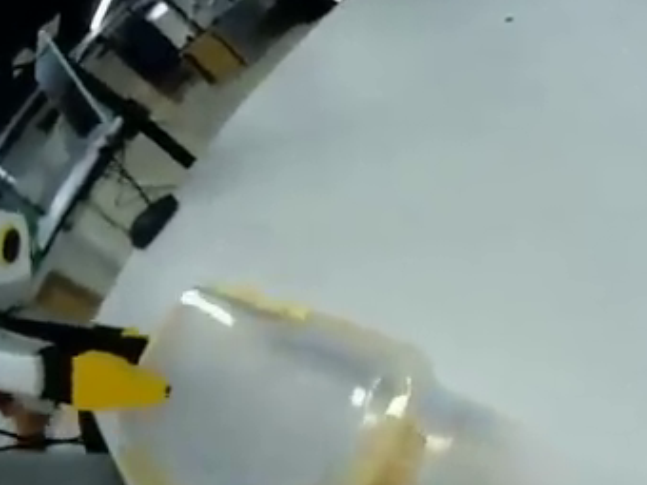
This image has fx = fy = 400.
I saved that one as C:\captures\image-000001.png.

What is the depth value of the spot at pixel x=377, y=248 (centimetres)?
The distance from the camera to the spot at pixel x=377, y=248 is 27.4 cm.
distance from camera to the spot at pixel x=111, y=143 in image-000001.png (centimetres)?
Relative to the camera, the spot at pixel x=111, y=143 in image-000001.png sits at a depth of 62.7 cm.
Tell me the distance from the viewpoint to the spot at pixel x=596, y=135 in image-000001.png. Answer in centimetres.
The spot at pixel x=596, y=135 in image-000001.png appears at a camera distance of 21.7 cm.
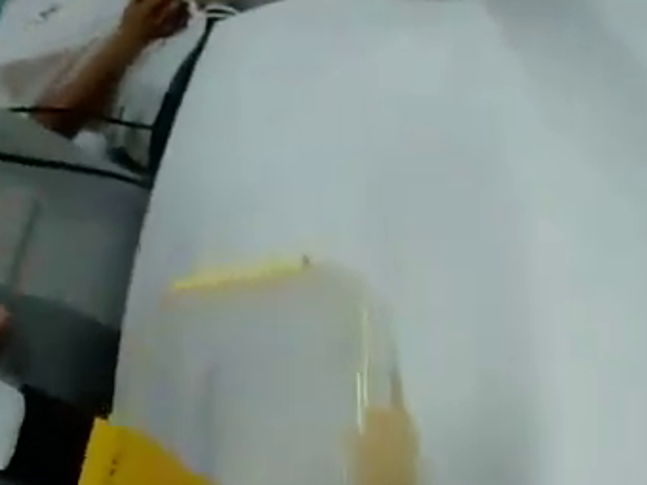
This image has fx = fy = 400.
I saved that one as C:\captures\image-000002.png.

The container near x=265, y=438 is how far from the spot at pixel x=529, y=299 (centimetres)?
The segment joining the spot at pixel x=529, y=299 and the container near x=265, y=438 has a length of 16.0 cm.
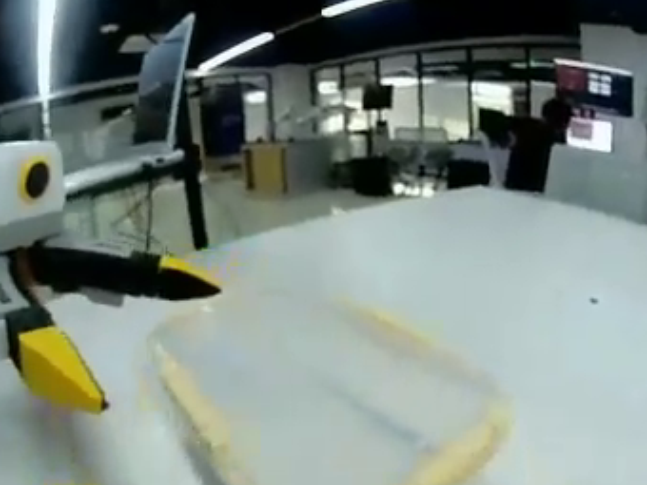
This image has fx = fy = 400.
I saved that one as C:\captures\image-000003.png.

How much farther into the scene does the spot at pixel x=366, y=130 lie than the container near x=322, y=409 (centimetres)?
Taking the container near x=322, y=409 as the reference, the spot at pixel x=366, y=130 is farther away by 485.3 cm.
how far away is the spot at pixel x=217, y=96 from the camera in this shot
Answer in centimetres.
The depth of the spot at pixel x=217, y=96 is 535.0 cm.
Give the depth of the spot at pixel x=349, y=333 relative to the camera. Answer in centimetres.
The camera is separated from the spot at pixel x=349, y=333 by 34.2 cm.
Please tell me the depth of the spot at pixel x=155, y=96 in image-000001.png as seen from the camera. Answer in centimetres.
The spot at pixel x=155, y=96 in image-000001.png lies at roughly 499.1 cm from the camera.
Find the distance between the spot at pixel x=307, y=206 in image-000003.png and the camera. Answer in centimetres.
The distance between the lens and the spot at pixel x=307, y=206 in image-000003.png is 430.2 cm.
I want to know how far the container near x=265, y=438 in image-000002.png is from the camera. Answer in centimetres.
The z-distance from the camera to the container near x=265, y=438 in image-000002.png is 19.5 cm.
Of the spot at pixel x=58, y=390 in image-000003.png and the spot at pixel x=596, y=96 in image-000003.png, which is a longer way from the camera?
Of the pair the spot at pixel x=58, y=390 in image-000003.png and the spot at pixel x=596, y=96 in image-000003.png, the one farther out is the spot at pixel x=596, y=96 in image-000003.png.
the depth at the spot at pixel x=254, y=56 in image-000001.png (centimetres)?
As far as I can tell, the spot at pixel x=254, y=56 in image-000001.png is 438.2 cm from the camera.
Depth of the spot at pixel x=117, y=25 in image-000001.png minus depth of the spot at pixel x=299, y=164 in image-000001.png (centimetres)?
The camera's distance to the spot at pixel x=117, y=25 in image-000001.png is greater than its distance to the spot at pixel x=299, y=164 in image-000001.png by 399.1 cm.
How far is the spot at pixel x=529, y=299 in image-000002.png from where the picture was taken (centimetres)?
The distance between the lens and the spot at pixel x=529, y=299 in image-000002.png is 19.1 cm.
